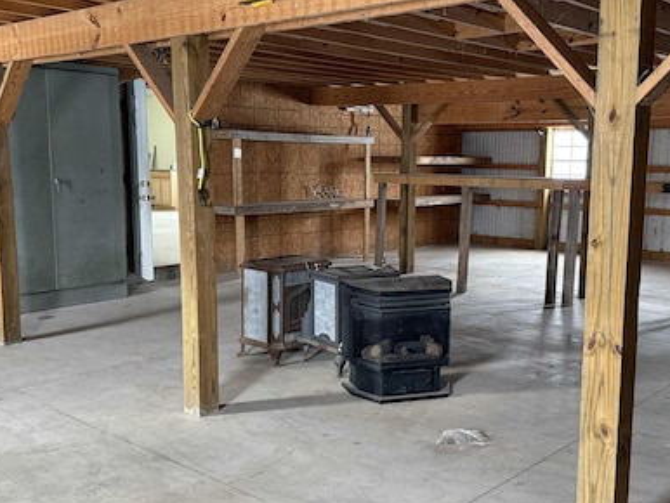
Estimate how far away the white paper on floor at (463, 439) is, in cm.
375.8
